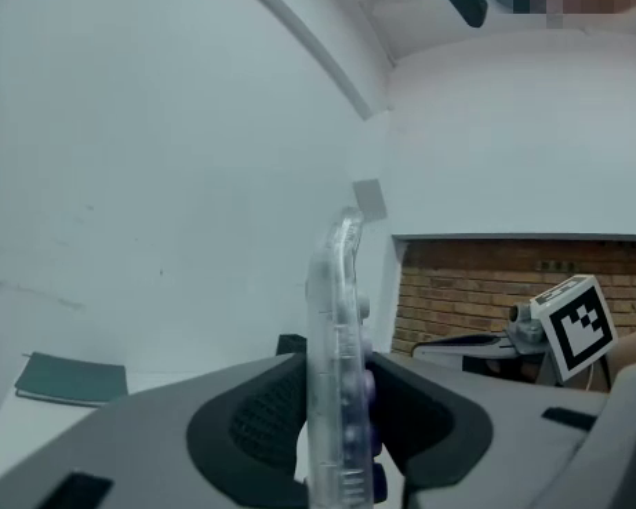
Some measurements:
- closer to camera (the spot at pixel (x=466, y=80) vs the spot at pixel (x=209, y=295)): The spot at pixel (x=209, y=295)
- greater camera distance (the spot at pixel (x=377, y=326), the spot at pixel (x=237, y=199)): The spot at pixel (x=377, y=326)
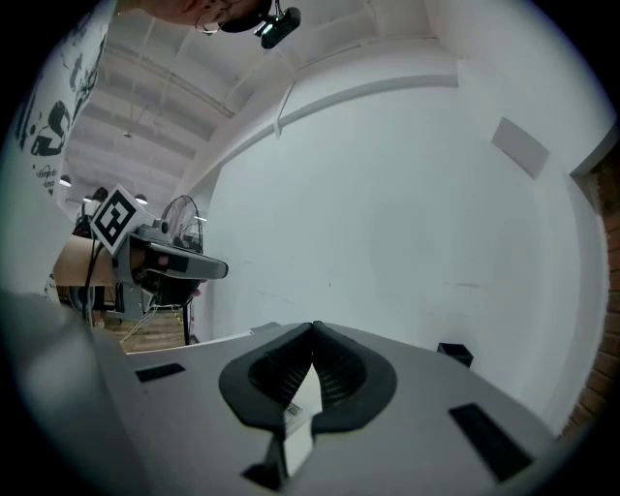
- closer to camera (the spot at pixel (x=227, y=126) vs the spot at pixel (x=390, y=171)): The spot at pixel (x=390, y=171)
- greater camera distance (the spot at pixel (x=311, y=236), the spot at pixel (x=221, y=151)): The spot at pixel (x=221, y=151)
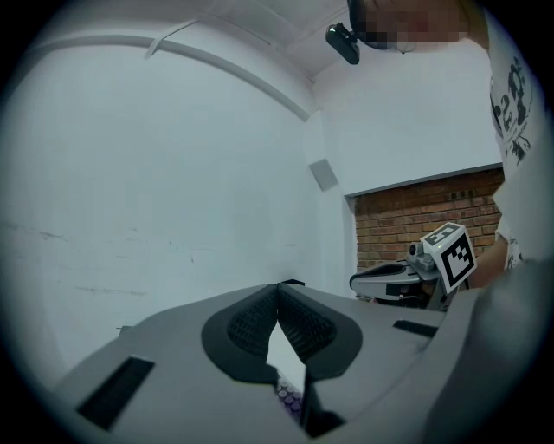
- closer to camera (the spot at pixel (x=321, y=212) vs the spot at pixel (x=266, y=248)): The spot at pixel (x=266, y=248)
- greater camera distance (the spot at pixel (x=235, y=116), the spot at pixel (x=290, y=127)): The spot at pixel (x=290, y=127)
